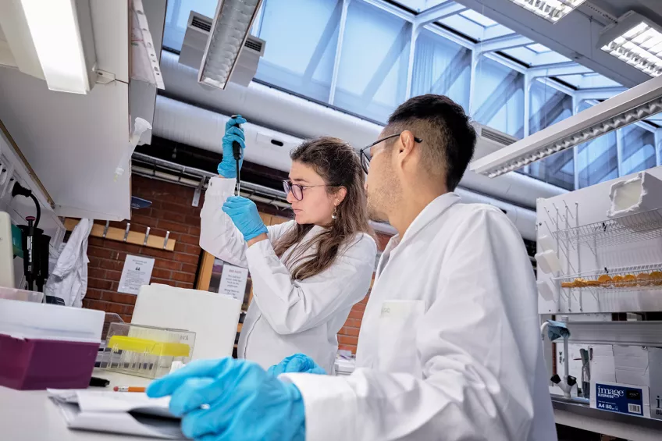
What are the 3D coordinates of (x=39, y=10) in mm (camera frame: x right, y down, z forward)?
(-657, -473, 1016)

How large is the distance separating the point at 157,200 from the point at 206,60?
231cm

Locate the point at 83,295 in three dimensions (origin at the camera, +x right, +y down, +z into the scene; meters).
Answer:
(-2.06, 0.63, 3.76)

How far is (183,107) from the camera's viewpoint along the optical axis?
3432mm

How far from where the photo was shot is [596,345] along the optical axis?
99.0 inches

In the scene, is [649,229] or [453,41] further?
[453,41]

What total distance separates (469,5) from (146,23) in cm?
243

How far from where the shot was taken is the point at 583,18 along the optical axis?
2.91m

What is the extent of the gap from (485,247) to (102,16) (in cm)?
101

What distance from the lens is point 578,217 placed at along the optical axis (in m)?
2.84

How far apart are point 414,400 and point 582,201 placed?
8.90 feet

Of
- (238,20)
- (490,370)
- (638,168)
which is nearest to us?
(490,370)

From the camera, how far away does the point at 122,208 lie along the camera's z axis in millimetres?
3154

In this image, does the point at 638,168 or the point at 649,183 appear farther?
the point at 638,168

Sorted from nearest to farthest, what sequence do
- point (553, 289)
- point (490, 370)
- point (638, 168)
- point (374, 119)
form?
point (490, 370)
point (553, 289)
point (374, 119)
point (638, 168)

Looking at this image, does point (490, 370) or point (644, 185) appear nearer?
point (490, 370)

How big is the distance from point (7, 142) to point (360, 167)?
1.48 meters

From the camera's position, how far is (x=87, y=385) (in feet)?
3.02

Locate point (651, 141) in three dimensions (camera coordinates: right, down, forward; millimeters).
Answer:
(4270, -1051, 6004)

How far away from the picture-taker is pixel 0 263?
1453mm

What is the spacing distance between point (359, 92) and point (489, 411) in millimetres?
4302

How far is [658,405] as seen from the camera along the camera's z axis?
2.08 meters

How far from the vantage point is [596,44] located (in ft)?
9.78
